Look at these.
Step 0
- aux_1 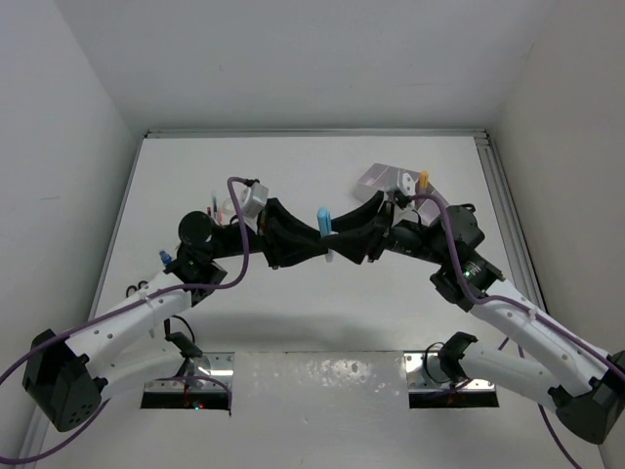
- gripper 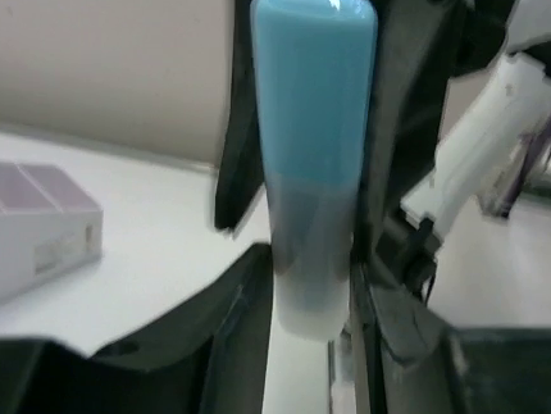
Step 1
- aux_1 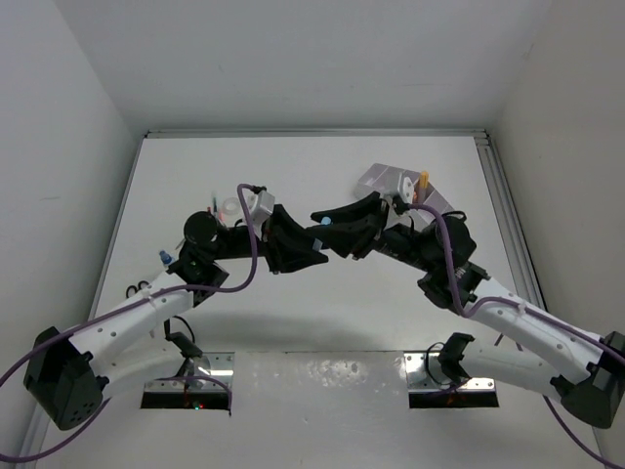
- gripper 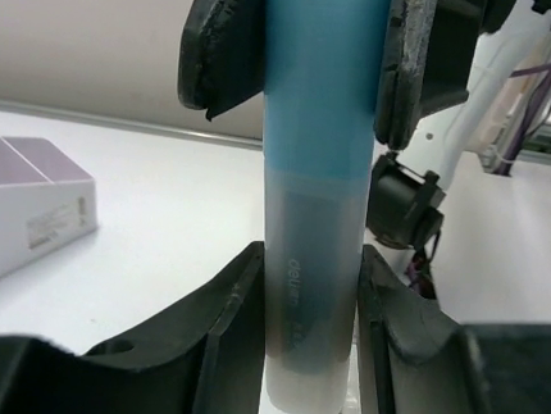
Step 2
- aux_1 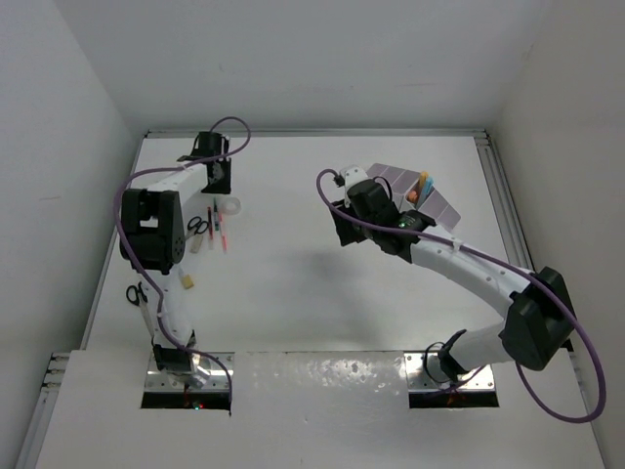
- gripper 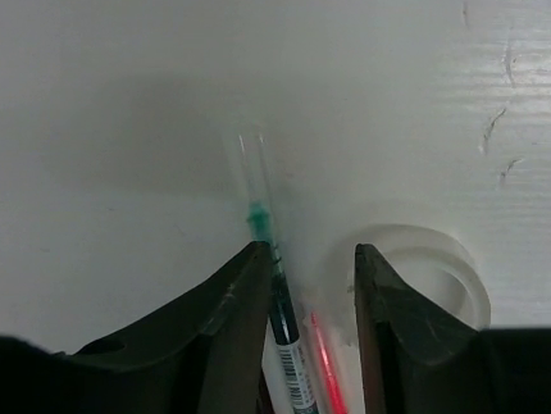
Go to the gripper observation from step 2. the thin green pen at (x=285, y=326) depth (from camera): 0.193 m
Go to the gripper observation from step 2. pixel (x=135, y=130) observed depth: 0.188 m
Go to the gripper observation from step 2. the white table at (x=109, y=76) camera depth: 0.183 m
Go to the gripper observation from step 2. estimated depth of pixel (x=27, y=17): 0.183 m
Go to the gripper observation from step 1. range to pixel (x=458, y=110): 0.445 m
